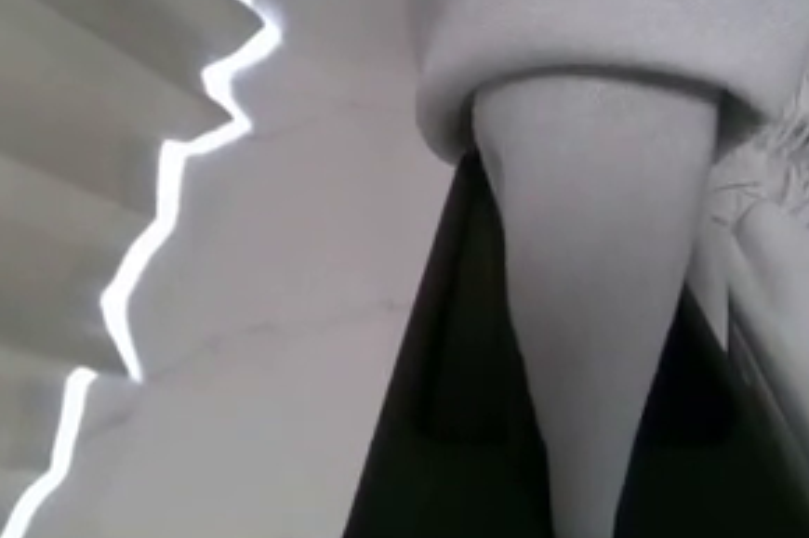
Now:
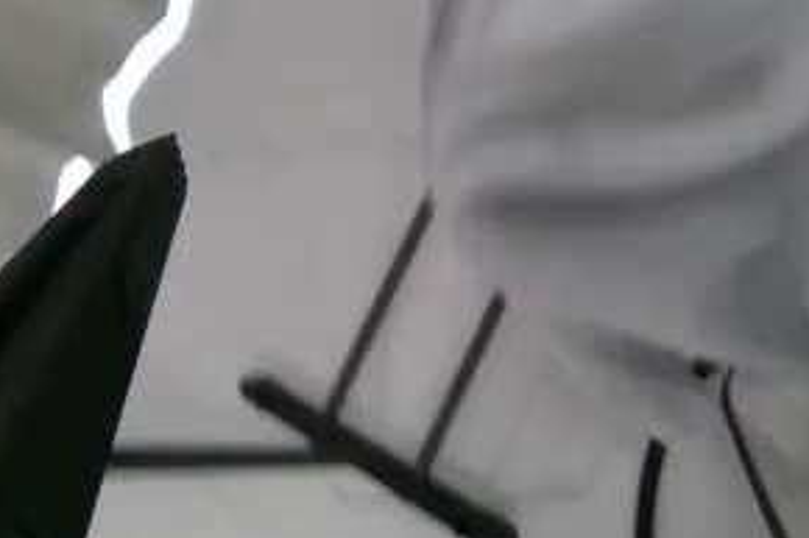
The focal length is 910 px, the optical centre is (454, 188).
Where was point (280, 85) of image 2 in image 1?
[272, 268]
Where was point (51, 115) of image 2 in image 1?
[52, 327]
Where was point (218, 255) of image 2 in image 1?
[229, 445]
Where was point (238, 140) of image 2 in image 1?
[237, 328]
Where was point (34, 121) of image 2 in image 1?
[36, 335]
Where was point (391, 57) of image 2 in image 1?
[376, 229]
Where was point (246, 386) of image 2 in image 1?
out of view
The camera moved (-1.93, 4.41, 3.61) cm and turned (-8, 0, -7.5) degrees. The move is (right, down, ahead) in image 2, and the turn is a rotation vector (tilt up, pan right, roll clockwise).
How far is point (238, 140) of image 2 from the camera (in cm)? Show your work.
In image 1: (237, 328)
Lens distortion: small
Corrected for the turn = (237, 328) rotated by (8, 0, 7.5) degrees = (231, 171)
Shift in y = 171 − 140 = 31 px
Pixels from centre = 171 − 188 = -17 px
Depth = (focal length × move down − pixels from centre × move ahead) ÷ shift = (910 × 4.41 − (-17) × 3.61) ÷ 31 = (4013.1 − (-61.37)) ÷ 31 = 4074.47 ÷ 31 = 131.4 cm
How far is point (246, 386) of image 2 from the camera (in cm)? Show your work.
In image 1: out of view, so can't triangulate
Depth by eye ≈ 117.1 cm
